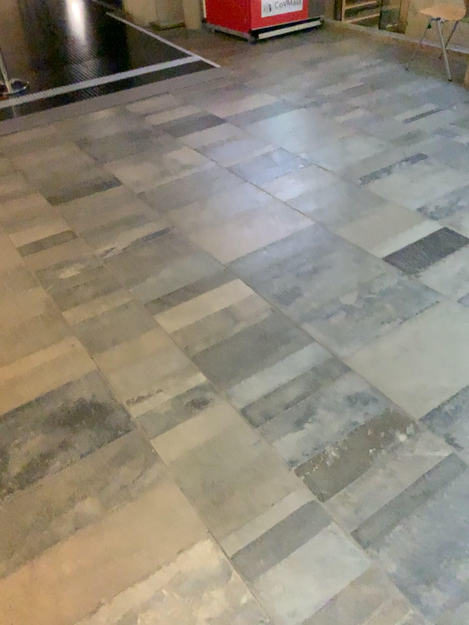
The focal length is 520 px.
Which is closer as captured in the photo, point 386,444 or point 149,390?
point 386,444

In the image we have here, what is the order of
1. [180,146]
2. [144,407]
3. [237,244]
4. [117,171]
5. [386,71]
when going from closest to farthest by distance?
[144,407], [237,244], [117,171], [180,146], [386,71]

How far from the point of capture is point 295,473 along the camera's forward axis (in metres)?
1.59

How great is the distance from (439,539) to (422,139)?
2.82m

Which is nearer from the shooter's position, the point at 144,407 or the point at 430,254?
the point at 144,407

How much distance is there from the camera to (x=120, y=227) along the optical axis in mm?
2809

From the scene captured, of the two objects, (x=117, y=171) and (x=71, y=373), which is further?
(x=117, y=171)

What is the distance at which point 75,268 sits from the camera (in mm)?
2527

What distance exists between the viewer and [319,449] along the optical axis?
166cm

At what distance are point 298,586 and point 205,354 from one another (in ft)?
2.98

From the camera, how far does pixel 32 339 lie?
2146mm

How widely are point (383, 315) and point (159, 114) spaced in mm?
2855

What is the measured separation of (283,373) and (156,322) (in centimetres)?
60

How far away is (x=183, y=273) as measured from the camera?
2.45 metres

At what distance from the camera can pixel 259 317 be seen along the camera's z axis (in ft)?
7.13

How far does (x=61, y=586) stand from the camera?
1377 mm

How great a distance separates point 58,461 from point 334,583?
3.00 feet

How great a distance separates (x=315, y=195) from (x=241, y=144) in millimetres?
898

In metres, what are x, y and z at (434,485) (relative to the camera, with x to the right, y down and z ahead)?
(0.59, 0.53, 1.53)

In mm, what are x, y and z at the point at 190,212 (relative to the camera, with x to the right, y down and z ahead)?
(-238, -519, 2887)

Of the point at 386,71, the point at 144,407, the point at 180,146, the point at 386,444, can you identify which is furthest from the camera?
the point at 386,71

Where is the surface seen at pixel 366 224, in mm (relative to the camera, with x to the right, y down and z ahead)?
(690, -422, 2695)

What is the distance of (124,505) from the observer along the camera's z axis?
154 cm
